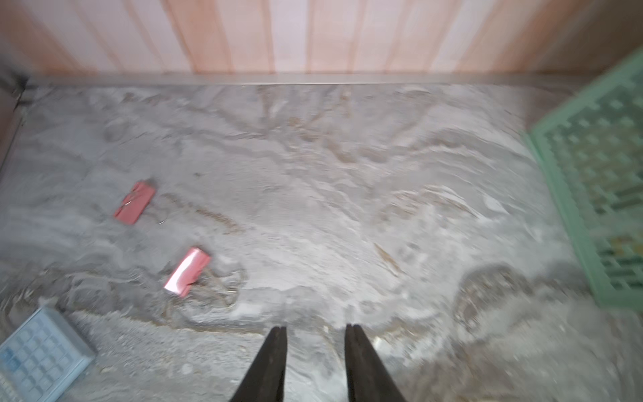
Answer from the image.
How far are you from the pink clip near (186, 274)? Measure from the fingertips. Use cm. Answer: 22.6
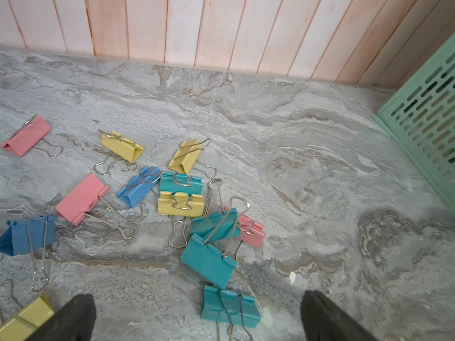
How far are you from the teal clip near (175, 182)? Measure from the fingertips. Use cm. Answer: 15.9
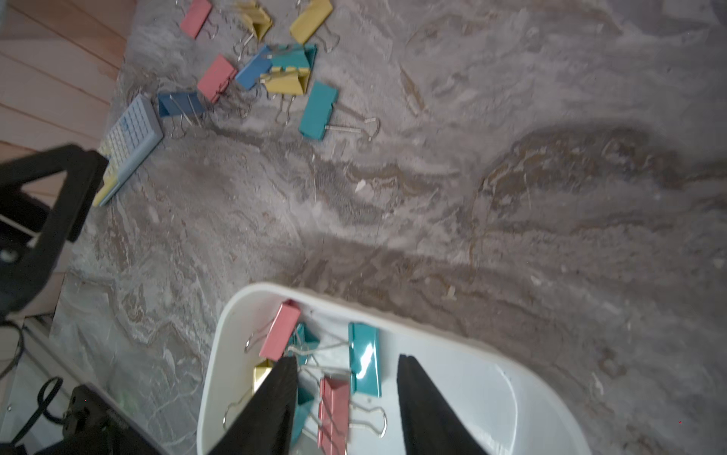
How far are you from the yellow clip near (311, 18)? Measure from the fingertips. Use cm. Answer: 32.6
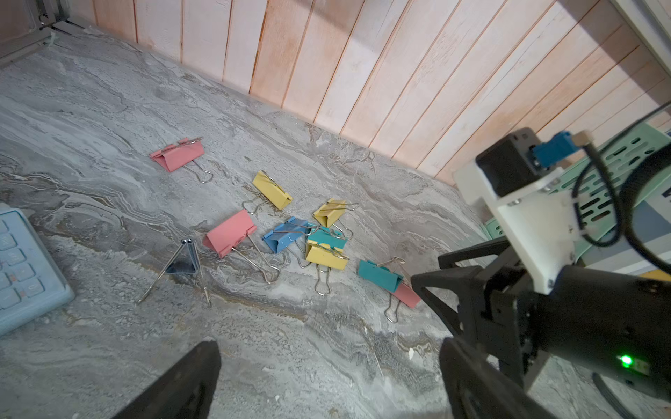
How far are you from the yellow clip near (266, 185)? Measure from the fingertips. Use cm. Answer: 23.4
